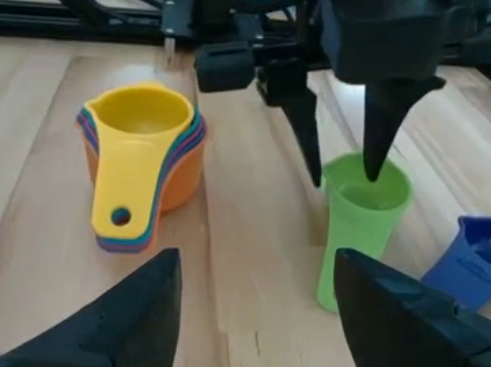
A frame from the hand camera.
In the camera image, which side of the green cup, right or left, is the one nearer the gripper?
Options: left | right

left

Which way should the camera pan to push the green cup further from the centre of the view, right or left?
Options: right | left

left

